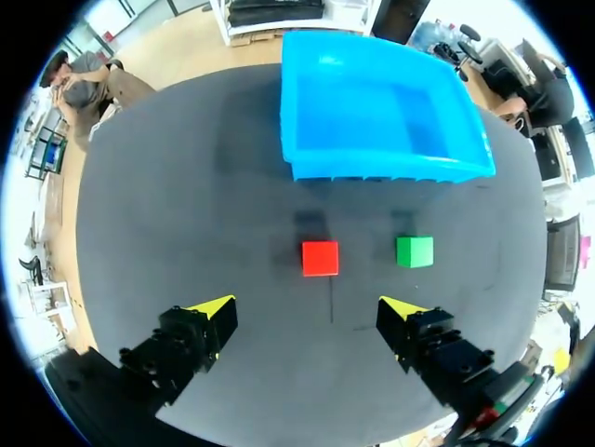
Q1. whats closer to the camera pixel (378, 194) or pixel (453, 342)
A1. Pixel (453, 342).

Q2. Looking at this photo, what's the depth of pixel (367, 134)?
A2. 195 mm.

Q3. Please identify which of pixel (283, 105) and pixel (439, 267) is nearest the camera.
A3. Pixel (283, 105).

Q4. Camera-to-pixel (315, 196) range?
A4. 195 mm.

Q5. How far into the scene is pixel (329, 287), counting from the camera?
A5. 190 mm.

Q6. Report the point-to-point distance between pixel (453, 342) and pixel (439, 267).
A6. 186 mm.

